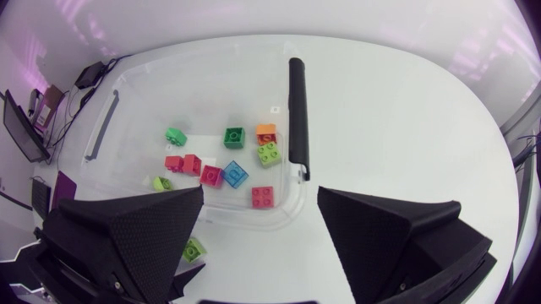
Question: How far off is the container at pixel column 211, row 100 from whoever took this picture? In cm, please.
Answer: It's roughly 28.3 centimetres from the lens.

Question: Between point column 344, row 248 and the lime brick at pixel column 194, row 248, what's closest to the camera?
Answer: Point column 344, row 248, by the look of it.

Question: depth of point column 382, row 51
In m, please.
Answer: I'd estimate 0.400 metres.

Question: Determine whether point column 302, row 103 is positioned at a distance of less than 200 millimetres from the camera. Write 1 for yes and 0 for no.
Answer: 1

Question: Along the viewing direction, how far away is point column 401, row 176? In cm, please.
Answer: 26.9 centimetres.

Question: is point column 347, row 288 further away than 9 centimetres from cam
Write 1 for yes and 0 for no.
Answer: 1

